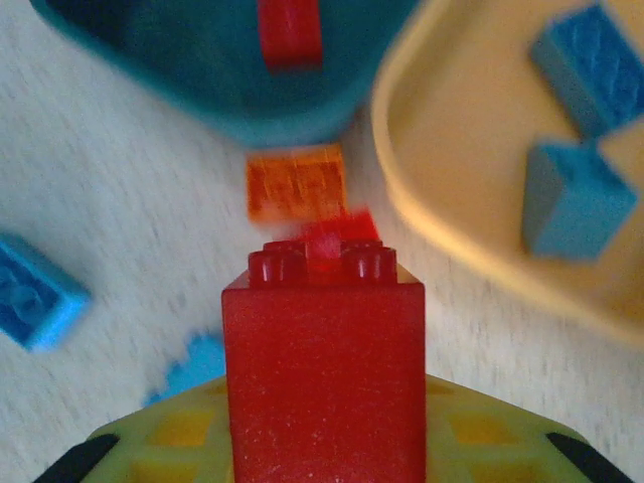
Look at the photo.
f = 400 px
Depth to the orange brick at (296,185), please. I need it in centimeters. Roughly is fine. ~19 cm
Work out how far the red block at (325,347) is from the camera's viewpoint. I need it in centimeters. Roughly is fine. ~6 cm
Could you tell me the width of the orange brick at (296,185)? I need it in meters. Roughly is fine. ~0.05 m
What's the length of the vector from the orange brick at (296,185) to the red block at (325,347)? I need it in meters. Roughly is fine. ~0.14 m
